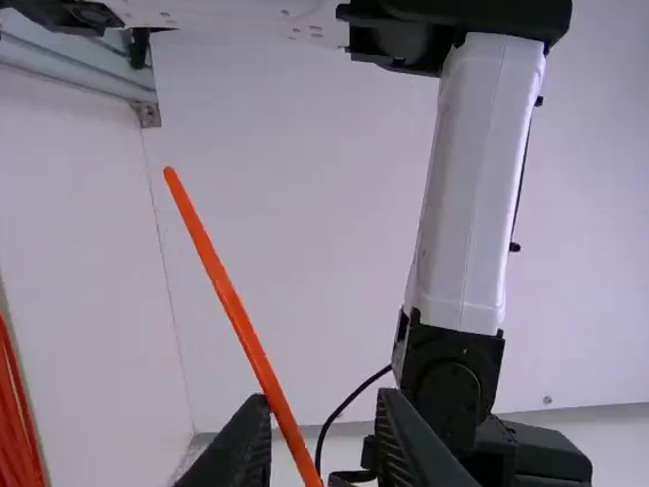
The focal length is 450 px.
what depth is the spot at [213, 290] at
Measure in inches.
33.5 inches
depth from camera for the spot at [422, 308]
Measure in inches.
10.7 inches
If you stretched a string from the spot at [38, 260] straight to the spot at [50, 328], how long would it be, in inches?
3.2 inches
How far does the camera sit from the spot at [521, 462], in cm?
27.3 centimeters
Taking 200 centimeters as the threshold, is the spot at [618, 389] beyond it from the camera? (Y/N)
N
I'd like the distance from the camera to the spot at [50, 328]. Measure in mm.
517 millimeters
